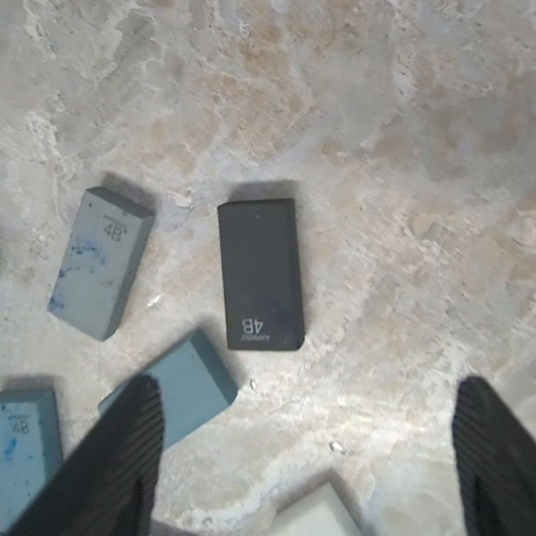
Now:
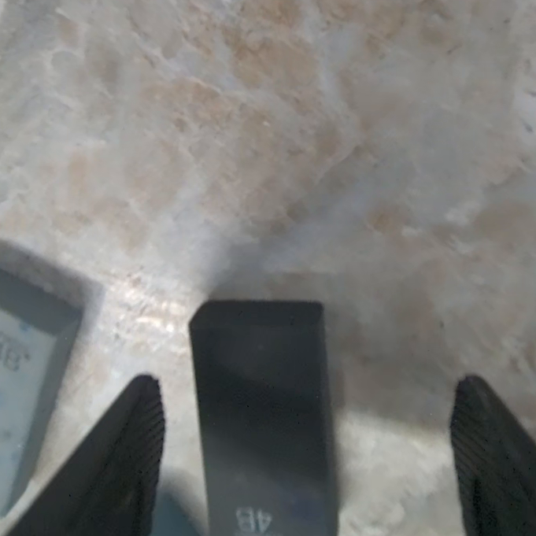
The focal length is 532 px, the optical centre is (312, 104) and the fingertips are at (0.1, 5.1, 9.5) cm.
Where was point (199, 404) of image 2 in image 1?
[222, 265]
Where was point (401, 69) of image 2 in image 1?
[333, 63]
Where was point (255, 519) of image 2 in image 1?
[253, 325]
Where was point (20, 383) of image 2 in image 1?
[120, 249]
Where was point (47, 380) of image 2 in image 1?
[134, 250]
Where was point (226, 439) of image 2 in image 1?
[237, 277]
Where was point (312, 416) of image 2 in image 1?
[288, 263]
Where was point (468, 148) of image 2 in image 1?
[370, 104]
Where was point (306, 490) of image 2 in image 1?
[283, 304]
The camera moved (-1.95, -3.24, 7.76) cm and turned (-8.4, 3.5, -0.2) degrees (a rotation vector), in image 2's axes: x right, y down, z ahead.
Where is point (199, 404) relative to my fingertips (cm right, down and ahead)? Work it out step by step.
Same point in image 1: (222, 265)
Lens distortion: small
Without the rotation = (222, 265) rotated by (8.4, -3.5, 0.2) degrees = (191, 184)
Parallax in y = 184 - 404 = -220 px
Pixels from centre = 184 - 104 = 80 px
Depth = (focal length * move down - pixels from centre * move ahead) / parallax = (532 * (-3.24) - 80 * 7.76) / (-220) = (-1723.68 - 620.8) / (-220) = -2344.48 / (-220) = 10.7 cm
Right of the camera: about -2.2 cm
Down from the camera: about 5.7 cm
From the fingertips = (right, down, depth) - fingertips = (-2.2, 5.7, 10.7) - (0.1, 5.1, 9.5) = (-2.3, 0.6, 1.2) cm
Between the fingers? maybe
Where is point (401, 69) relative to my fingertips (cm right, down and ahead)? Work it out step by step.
Same point in image 1: (333, 63)
Lens distortion: small
Without the rotation = (333, 63) rotated by (8.4, -3.5, 0.2) degrees = (301, -17)
Parallax in x = 301 - 401 = -100 px
Pixels from centre = 301 - 312 = -11 px
Depth = (focal length * move right - pixels from centre * move ahead) / parallax = (532 * (-1.95) - (-11) * 7.76) / (-100) = (-1037.4 - (-85.36)) / (-100) = -952.04 / (-100) = 9.5 cm
Right of the camera = (x - centre x) * depth / focal length = (401 - 312) * 9.5 / 532 = 1.6 cm
Down from the camera = (y - centre y) * depth / focal length = (69 - 104) * 9.5 / 532 = -0.6 cm
From the fingertips = (right, down, depth) - fingertips = (1.6, -0.6, 9.5) - (0.1, 5.1, 9.5) = (1.5, -5.7, 0.0) cm
Between the fingers? no
